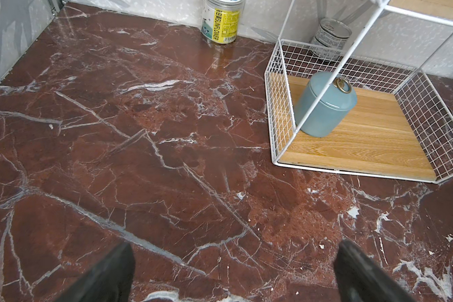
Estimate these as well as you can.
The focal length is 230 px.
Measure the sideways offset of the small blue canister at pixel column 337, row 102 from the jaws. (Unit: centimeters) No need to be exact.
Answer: I'd say 15 centimeters to the right.
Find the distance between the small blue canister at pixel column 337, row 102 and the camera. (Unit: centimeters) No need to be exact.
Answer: About 33 centimeters.
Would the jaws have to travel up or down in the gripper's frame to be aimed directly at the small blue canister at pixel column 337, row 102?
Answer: It's down.
